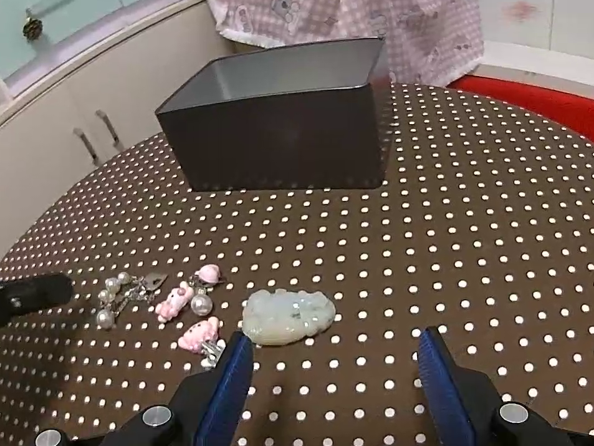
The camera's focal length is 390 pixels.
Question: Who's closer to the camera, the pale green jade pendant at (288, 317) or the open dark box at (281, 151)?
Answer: From the camera's viewpoint, the closer of the pale green jade pendant at (288, 317) and the open dark box at (281, 151) is the pale green jade pendant.

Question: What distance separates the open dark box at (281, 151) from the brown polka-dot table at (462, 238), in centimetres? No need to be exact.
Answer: A string stretched from the open dark box at (281, 151) to the brown polka-dot table at (462, 238) would measure 12 centimetres.

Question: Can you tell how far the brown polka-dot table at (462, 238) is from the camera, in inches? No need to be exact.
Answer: Looking through the camera, the brown polka-dot table at (462, 238) is about 8 inches away.

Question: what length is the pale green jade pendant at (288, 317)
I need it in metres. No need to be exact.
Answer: The maximum extent of the pale green jade pendant at (288, 317) is roughly 0.04 metres.

